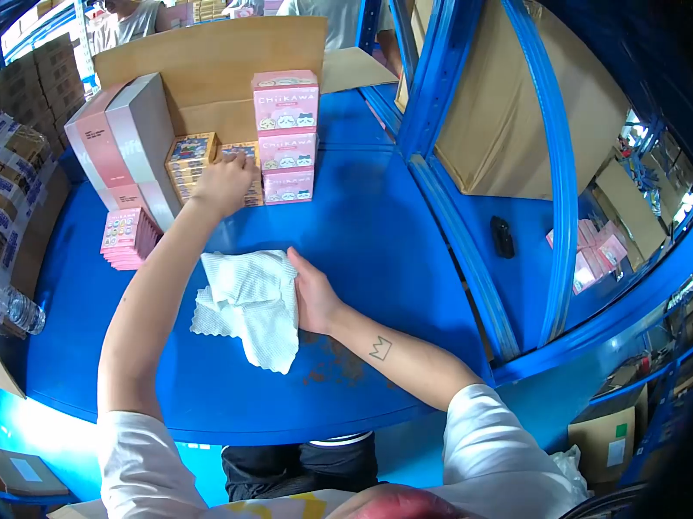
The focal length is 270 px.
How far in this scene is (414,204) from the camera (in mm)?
569

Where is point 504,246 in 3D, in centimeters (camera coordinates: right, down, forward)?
(36.4, -2.4, 53.3)

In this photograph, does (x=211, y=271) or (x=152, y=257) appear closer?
(x=152, y=257)

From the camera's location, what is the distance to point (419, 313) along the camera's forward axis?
42.0 centimetres

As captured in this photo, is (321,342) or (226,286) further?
(321,342)

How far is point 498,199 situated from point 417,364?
20.48 inches

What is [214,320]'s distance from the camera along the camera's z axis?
0.357 meters

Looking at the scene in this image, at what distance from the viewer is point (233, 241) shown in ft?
1.486

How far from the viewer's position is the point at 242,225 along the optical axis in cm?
47.3

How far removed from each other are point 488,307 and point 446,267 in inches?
4.51

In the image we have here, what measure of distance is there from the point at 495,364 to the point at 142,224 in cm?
64.9

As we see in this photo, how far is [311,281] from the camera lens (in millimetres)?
349

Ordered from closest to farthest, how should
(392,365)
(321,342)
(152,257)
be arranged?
(152,257) → (392,365) → (321,342)

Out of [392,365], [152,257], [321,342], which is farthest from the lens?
[321,342]

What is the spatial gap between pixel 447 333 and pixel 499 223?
0.327 m

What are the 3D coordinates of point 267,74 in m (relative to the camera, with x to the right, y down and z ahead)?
(-0.113, -0.279, 0.316)

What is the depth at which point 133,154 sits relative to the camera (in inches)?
10.18

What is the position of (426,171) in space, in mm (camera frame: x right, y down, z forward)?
(210, -223, 641)

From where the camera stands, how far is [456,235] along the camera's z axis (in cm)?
53.6

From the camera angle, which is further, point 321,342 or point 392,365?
point 321,342

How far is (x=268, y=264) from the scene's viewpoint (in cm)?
36.7

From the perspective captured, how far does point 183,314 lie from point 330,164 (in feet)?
1.501

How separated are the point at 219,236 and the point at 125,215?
0.184m
